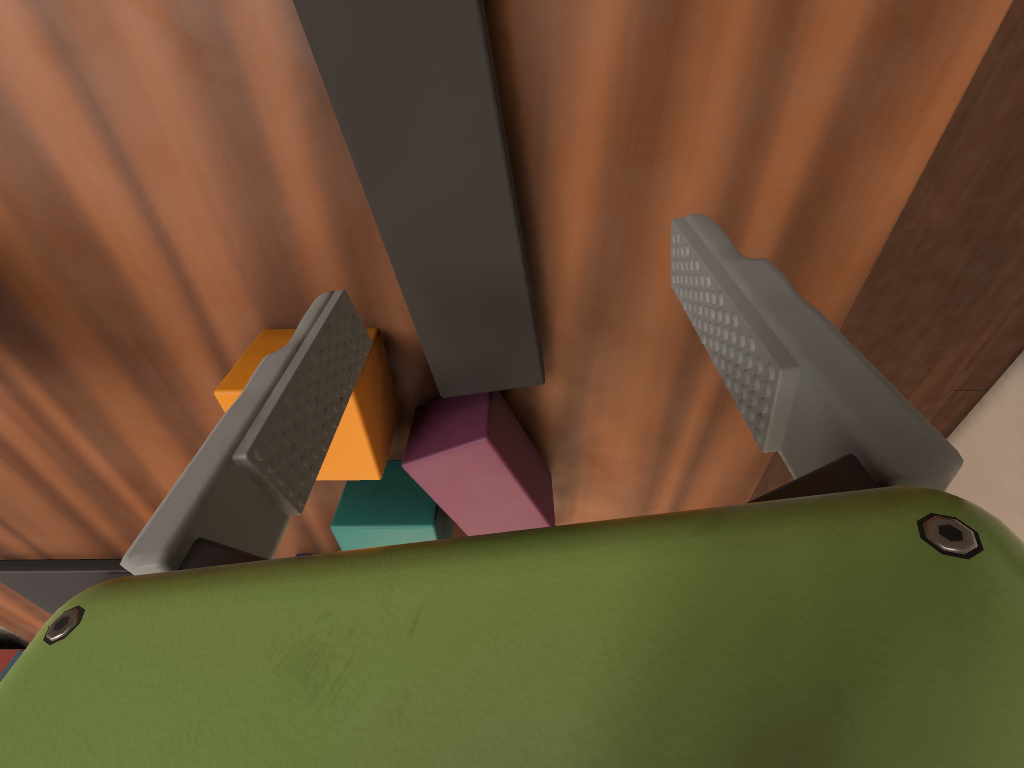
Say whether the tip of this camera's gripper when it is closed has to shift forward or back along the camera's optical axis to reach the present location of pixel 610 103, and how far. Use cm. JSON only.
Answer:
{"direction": "forward", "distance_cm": 2.0}

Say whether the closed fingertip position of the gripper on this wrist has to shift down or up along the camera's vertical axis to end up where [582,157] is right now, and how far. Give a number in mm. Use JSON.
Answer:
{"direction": "up", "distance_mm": 57}

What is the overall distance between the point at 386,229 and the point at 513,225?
50 millimetres

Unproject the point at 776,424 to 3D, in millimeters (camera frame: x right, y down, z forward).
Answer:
(50, 8, 83)

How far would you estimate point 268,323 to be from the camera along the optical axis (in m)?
0.223

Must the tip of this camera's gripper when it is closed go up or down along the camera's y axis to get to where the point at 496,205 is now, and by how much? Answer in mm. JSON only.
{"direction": "up", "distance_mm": 36}

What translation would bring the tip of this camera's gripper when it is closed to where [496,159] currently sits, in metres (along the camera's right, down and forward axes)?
(-0.004, -0.048, 0.015)

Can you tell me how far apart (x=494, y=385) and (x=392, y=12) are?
147 mm

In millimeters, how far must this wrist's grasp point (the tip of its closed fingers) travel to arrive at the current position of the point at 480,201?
46

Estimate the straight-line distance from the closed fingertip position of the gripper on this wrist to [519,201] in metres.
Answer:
0.061

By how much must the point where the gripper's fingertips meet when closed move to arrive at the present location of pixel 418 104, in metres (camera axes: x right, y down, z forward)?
(-0.029, -0.061, 0.005)

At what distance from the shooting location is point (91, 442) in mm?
280

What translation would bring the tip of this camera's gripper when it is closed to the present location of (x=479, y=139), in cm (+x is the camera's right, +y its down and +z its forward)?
(-1.0, -5.3, 1.1)

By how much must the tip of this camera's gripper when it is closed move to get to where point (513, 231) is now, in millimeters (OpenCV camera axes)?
(2, -29, 32)

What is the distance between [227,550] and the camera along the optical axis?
76 millimetres

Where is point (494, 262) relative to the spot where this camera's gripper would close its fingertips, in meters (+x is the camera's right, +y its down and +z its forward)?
(-0.006, -0.019, 0.040)

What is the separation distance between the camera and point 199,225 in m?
0.192

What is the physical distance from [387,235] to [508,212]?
0.049 metres

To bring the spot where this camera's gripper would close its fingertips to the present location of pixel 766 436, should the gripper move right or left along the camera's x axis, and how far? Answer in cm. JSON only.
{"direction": "right", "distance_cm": 5.1}

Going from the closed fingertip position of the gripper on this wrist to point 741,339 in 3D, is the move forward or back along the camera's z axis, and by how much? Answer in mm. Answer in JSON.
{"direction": "back", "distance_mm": 54}
